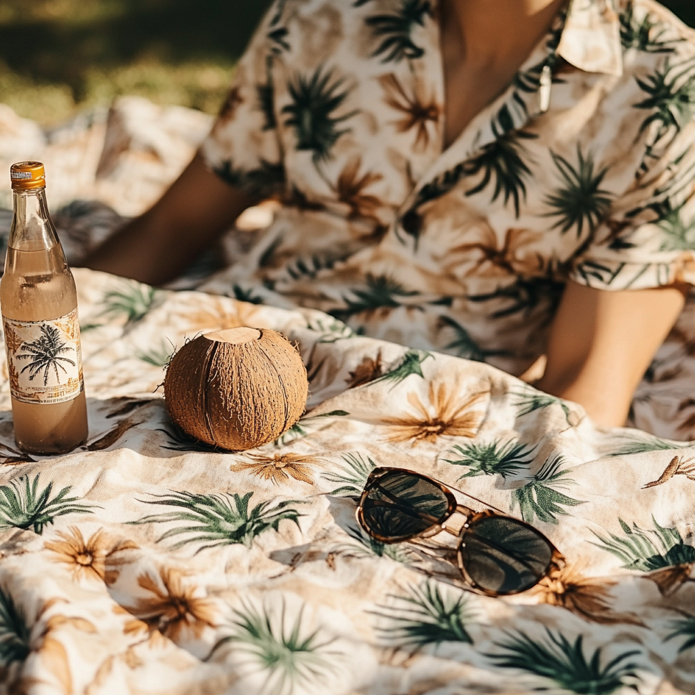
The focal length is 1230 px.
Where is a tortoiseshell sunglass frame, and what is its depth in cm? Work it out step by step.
Location: (460, 533)
Edges: (364, 487), (558, 571)
Apparent span = √((558 − 364)² + (571 − 487)²) = 211 px
Actual span ≈ 14.1 cm
Depth = focal length × actual span ÷ apparent span = 1230 × 14.1 ÷ 211 = 82.2 cm
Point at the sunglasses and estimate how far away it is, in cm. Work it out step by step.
Location: (480, 536)
Edges: (364, 489), (549, 573)
Apparent span = √((549 − 364)² + (573 − 489)²) = 203 px
Actual span ≈ 13.5 cm
Depth = focal length × actual span ÷ apparent span = 1230 × 13.5 ÷ 203 = 81.8 cm
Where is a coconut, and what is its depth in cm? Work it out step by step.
Location: (236, 387)
Edges: (164, 396), (306, 379)
Apparent span = √((306 − 164)² + (396 − 379)²) = 143 px
Actual span ≈ 10.1 cm
Depth = focal length × actual span ÷ apparent span = 1230 × 10.1 ÷ 143 = 86.9 cm
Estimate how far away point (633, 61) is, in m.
1.110
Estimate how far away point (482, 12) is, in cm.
115.8
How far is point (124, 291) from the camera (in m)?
1.156
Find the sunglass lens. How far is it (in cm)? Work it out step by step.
Location: (504, 554)
Edges: (463, 545), (549, 565)
Apparent span = √((549 − 463)² + (565 − 545)²) = 88 px
Actual span ≈ 5.7 cm
Depth = focal length × actual span ÷ apparent span = 1230 × 5.7 ÷ 88 = 79.7 cm
